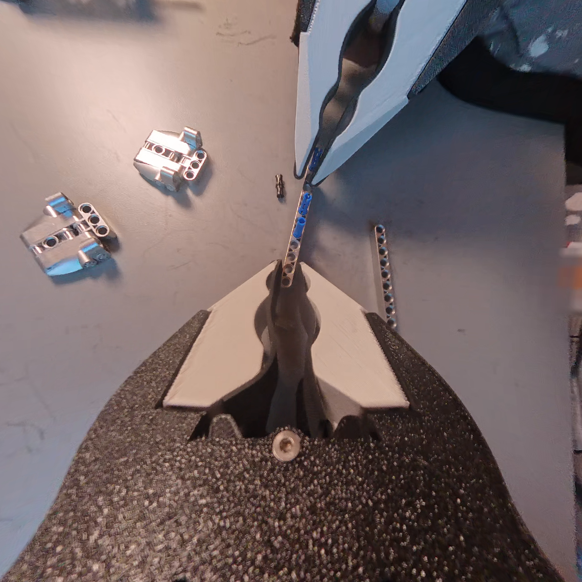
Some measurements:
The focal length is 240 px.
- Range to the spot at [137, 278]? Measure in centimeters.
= 14.4
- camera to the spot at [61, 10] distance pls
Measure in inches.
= 6.8
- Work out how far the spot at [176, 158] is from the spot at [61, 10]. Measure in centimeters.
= 14.4
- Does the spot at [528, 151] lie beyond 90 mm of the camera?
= yes
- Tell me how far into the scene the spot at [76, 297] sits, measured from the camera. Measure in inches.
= 5.4
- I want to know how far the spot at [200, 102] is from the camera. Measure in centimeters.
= 17.6
